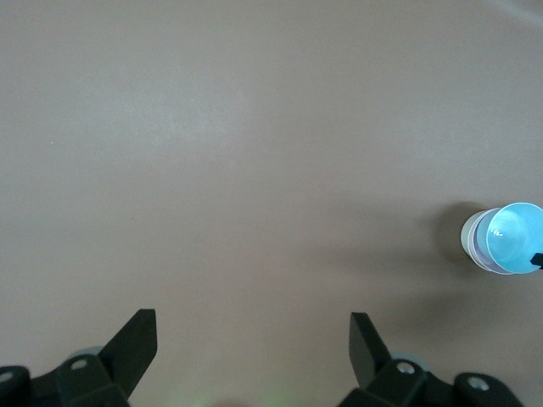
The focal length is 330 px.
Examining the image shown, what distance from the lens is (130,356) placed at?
0.124m

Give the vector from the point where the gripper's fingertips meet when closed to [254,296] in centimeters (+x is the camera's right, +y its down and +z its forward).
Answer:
(-2.9, 11.4, 48.5)

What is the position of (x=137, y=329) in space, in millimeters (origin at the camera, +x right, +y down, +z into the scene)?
(-55, 49, 132)

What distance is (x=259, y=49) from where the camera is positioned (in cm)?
59.8

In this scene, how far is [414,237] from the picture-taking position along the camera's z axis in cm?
63.5

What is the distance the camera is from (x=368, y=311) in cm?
64.9

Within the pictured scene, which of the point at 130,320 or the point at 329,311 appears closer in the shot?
the point at 130,320

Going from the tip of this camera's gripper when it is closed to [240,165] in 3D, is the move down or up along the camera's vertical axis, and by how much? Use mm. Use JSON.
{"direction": "up", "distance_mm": 141}

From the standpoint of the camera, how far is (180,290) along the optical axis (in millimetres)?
651

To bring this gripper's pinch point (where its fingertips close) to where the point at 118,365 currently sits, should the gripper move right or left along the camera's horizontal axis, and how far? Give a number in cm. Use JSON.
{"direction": "left", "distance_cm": 4.6}

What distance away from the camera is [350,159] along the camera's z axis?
61.9 cm

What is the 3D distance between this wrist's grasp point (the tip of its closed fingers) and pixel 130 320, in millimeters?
59

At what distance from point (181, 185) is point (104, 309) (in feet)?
0.985

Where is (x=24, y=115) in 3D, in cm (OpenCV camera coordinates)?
(-47.2, -17.3, 61.5)

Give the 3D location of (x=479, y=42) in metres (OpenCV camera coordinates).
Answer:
(0.374, -0.299, 0.592)

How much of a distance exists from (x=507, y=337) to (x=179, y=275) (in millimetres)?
667

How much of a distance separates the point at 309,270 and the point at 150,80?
1.530ft

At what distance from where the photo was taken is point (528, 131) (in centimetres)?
61.0

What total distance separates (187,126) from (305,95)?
8.95 inches

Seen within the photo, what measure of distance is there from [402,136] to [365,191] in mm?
123

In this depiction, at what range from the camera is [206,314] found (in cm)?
65.5

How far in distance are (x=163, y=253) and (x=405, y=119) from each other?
1.738ft

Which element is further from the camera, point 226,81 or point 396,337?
point 396,337

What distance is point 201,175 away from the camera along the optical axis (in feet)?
2.052
